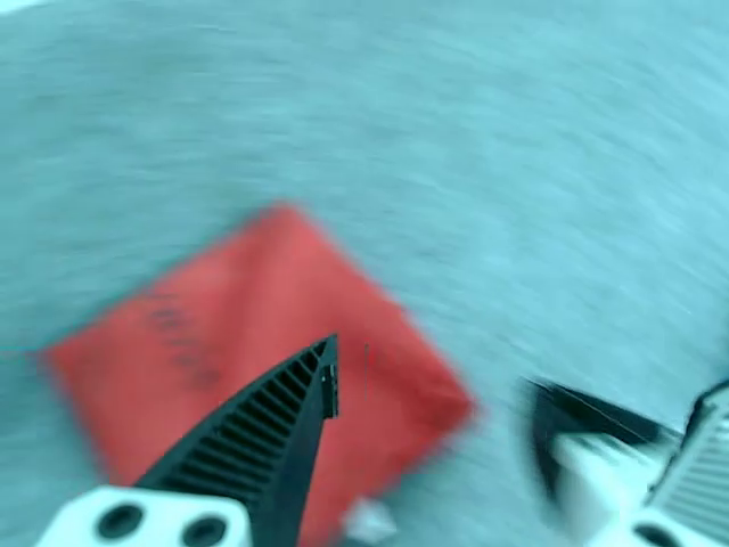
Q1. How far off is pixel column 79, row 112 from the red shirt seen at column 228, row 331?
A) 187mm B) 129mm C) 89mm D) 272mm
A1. B

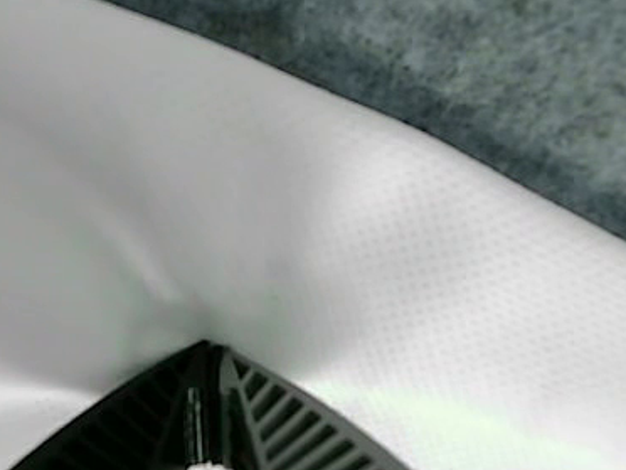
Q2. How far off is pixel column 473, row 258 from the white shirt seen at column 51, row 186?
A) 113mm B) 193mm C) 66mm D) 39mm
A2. C

